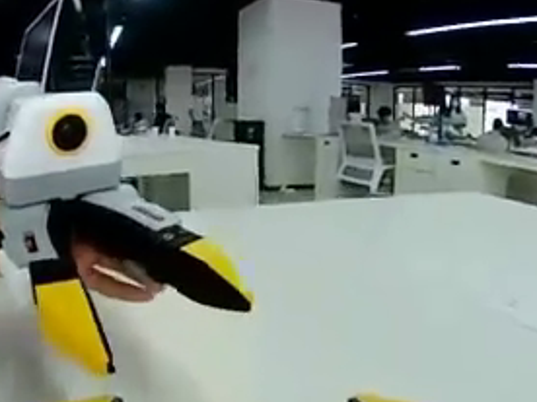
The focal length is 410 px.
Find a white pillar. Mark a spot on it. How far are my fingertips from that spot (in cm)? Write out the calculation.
Where the fingertips would meet: pixel (272, 394), depth ≈ 12.8 cm
White pillar: pixel (288, 33), depth ≈ 490.5 cm
Ahead = object depth - fingertip depth = 490.5 - 12.8 = 477.7 cm
Right of the fingertips ≈ 64.9 cm
Down from the fingertips ≈ -257.6 cm
Total distance = sqrt(ahead^2 + right^2 + down^2) = sqrt(477.7^2 + 64.9^2 + (-257.6)^2) = 546.6 cm
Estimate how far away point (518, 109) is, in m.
4.436
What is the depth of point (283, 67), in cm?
496.0
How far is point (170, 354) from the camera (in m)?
0.262
